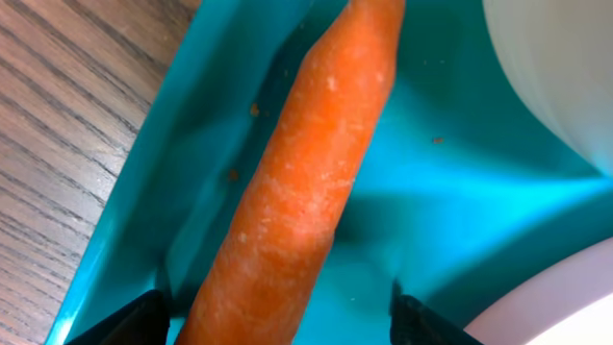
### Would you say the carrot at (234,339) is less than 0.047m from the gripper's fingertips?
Yep.

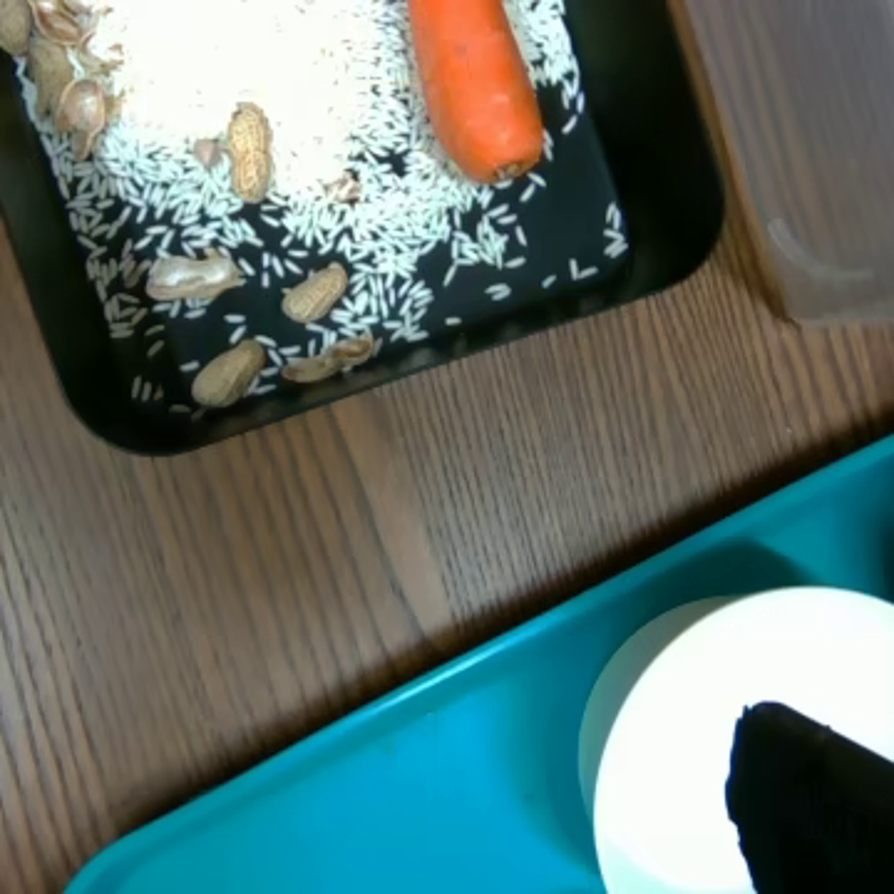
### Would you say the white bowl at (820,649) is less than 0.32m from the gripper's fingertips?
Yep.

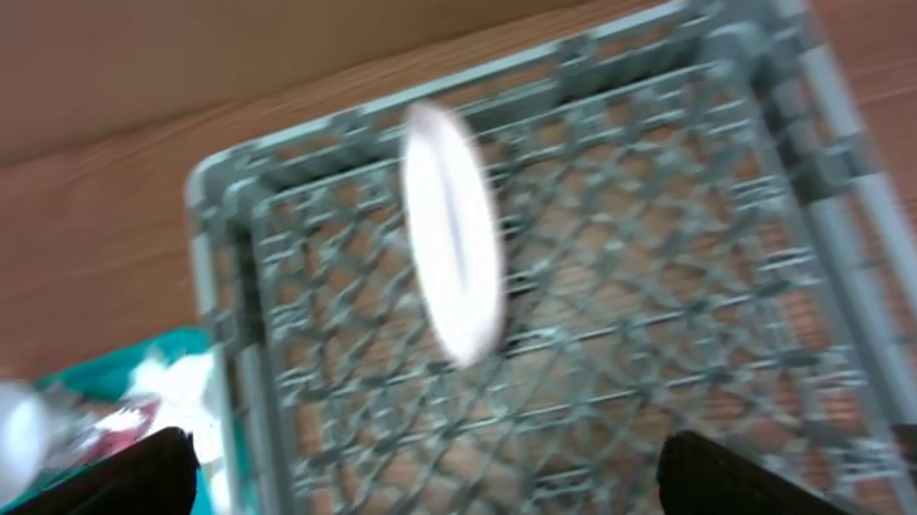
### Would you say the grey rack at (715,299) is less than 0.2m from the gripper's fingertips?
Nope.

